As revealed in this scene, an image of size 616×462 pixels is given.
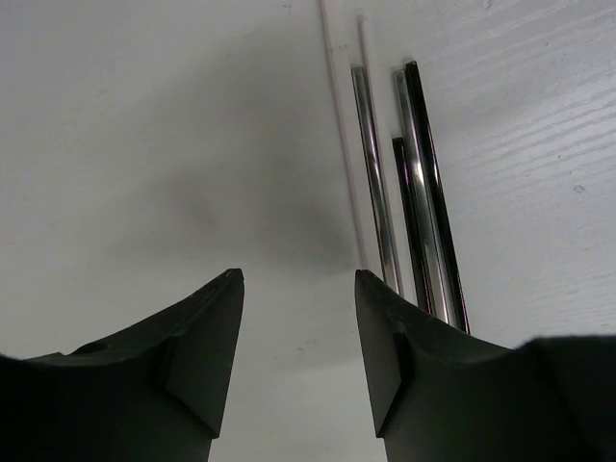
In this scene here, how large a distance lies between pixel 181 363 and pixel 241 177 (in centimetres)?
8.0

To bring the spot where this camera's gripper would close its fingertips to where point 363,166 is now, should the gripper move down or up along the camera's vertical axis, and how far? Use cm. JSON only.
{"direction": "up", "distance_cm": 4.1}

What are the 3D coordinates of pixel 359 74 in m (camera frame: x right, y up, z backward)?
(0.015, 0.050, -0.116)

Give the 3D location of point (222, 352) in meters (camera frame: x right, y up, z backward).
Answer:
(-0.028, -0.037, -0.119)

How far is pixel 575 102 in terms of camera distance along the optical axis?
0.111m

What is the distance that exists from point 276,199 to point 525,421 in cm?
11.9

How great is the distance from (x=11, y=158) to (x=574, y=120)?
0.690 ft

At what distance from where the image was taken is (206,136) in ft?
0.447

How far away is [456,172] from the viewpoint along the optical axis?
129 millimetres

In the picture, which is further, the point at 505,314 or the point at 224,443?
the point at 224,443

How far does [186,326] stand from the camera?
0.089 meters

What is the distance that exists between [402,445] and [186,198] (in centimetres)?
11.8

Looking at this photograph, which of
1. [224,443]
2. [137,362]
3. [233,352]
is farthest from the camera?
[224,443]

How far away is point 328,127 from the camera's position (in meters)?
0.127

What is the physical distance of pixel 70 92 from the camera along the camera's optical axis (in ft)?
0.444

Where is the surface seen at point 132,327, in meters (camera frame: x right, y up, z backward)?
(-0.043, -0.022, -0.089)

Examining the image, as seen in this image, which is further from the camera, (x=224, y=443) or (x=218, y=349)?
(x=224, y=443)

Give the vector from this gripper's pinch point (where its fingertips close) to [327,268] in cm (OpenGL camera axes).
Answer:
(1.3, 0.3, -1.2)

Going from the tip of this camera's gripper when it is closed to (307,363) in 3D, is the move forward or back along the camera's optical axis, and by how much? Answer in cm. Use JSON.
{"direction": "forward", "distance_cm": 5.1}

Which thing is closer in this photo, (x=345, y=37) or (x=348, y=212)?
(x=345, y=37)

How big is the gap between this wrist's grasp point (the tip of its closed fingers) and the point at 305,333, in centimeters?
4.9

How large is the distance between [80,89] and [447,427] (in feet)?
0.502

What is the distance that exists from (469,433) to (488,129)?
9.8cm

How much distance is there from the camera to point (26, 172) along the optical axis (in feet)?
0.522

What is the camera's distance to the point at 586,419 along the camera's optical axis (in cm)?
3.0

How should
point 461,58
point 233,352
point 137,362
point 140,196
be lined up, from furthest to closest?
1. point 140,196
2. point 233,352
3. point 461,58
4. point 137,362

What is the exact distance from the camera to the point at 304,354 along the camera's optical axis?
19.6 centimetres
